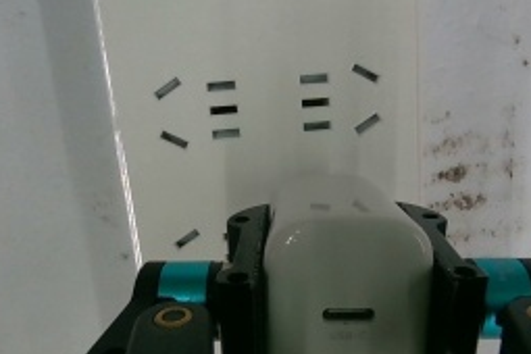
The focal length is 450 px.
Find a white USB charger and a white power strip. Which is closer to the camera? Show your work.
White USB charger: at (348, 327), depth ≈ 8.0 cm
White power strip: at (261, 100), depth ≈ 12.3 cm
Depths: 8.0 < 12.3
Answer: white USB charger
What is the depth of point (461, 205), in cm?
16.4
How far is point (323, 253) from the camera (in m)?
0.077
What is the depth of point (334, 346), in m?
0.081
